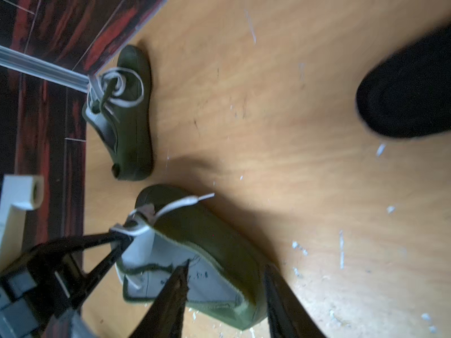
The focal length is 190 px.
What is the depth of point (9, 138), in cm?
55.5
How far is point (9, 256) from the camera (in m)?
0.16
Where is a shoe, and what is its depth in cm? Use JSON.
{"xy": [116, 108], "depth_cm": 32.8}
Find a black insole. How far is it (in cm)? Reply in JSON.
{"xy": [422, 95], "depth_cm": 13.5}
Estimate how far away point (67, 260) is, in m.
0.18
